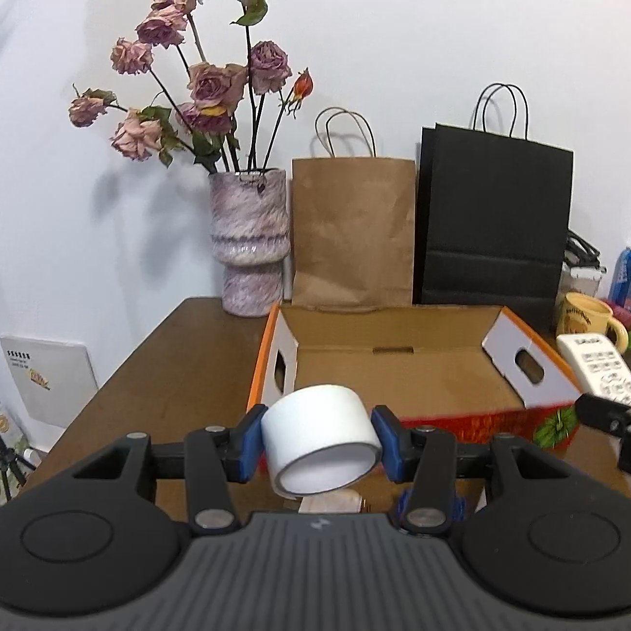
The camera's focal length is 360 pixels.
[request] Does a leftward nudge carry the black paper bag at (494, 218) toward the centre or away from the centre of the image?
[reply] toward the centre
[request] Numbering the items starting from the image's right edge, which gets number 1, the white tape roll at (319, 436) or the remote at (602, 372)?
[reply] the remote
